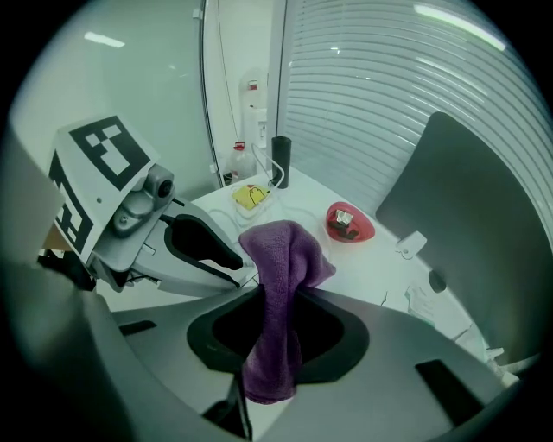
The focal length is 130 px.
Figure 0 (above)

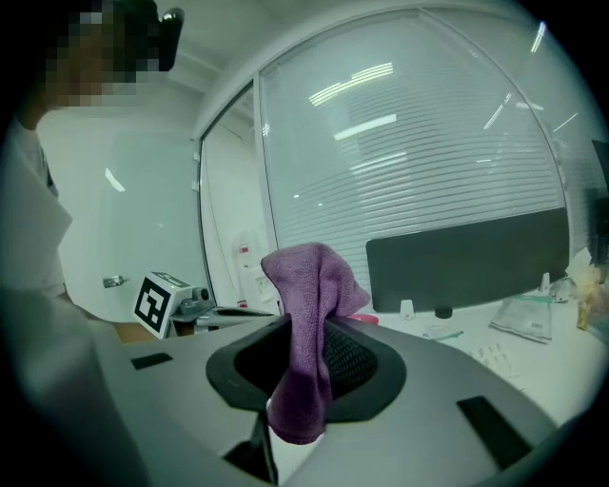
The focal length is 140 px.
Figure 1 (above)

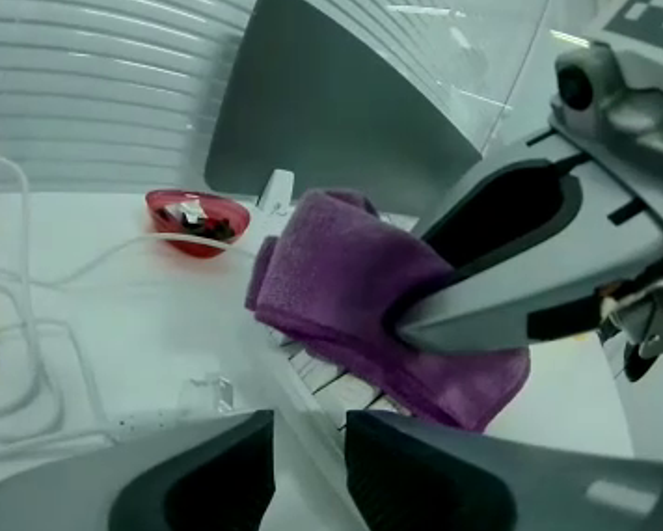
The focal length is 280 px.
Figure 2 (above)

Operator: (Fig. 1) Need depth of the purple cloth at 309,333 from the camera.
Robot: The depth of the purple cloth at 309,333 is 87 millimetres.
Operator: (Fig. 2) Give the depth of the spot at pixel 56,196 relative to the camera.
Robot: The distance between the camera and the spot at pixel 56,196 comes out to 203 millimetres.
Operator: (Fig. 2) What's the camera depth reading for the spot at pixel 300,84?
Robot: The range from the camera to the spot at pixel 300,84 is 304 millimetres.
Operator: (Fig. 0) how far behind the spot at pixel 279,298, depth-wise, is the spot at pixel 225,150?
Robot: Taking the spot at pixel 279,298 as the reference, the spot at pixel 225,150 is farther away by 1167 millimetres.
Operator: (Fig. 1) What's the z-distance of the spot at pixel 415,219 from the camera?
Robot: The spot at pixel 415,219 has a depth from the camera of 388 millimetres.
